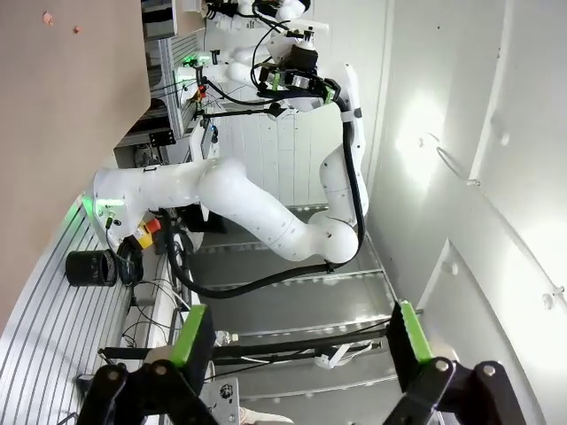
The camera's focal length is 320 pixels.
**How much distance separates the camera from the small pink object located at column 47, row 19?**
29.5 centimeters

